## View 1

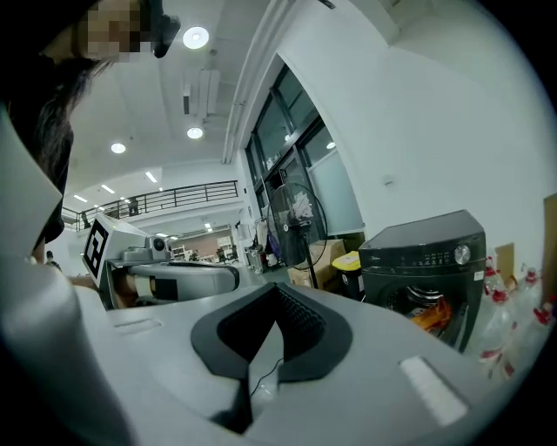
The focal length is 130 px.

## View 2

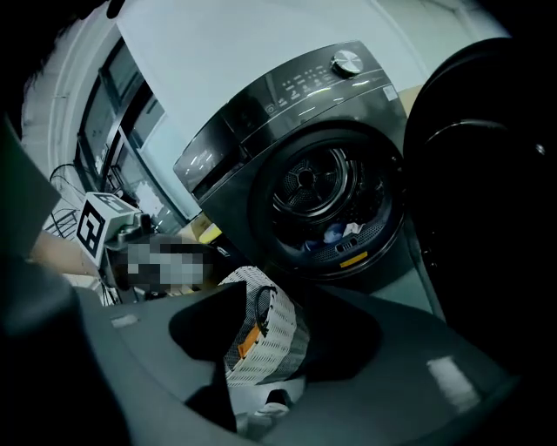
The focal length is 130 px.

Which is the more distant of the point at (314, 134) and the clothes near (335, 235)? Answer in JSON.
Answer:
{"estimate": "clothes near (335, 235)"}
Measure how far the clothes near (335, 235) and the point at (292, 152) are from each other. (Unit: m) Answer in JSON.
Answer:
{"estimate_m": 0.33}
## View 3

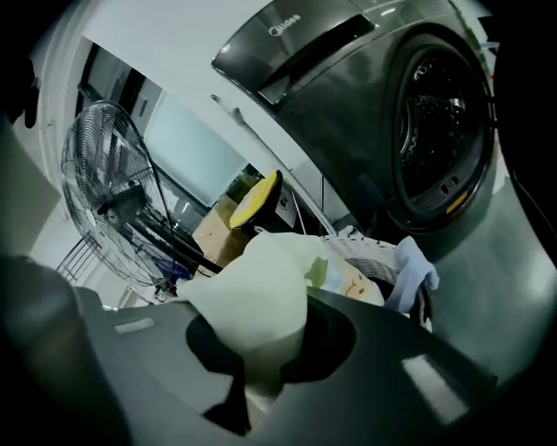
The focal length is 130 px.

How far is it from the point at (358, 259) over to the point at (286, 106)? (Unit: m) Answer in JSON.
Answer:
{"estimate_m": 0.44}
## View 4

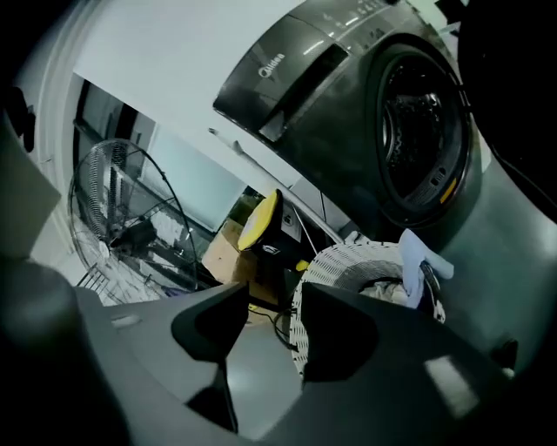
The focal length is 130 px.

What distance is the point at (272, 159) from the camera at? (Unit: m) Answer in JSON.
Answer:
{"estimate_m": 0.88}
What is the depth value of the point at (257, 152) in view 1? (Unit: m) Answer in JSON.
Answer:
{"estimate_m": 3.85}
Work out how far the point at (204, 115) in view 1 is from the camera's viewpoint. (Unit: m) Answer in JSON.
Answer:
{"estimate_m": 3.24}
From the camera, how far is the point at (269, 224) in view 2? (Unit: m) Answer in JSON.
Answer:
{"estimate_m": 0.36}
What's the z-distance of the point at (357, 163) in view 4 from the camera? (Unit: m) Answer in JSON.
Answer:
{"estimate_m": 0.20}
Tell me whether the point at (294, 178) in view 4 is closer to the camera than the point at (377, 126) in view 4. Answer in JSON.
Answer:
{"estimate": false}
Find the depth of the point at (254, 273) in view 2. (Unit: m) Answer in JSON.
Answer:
{"estimate_m": 0.55}
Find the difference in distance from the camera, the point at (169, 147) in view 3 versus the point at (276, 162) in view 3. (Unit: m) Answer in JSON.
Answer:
{"estimate_m": 0.69}
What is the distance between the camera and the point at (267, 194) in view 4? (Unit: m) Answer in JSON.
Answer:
{"estimate_m": 0.99}
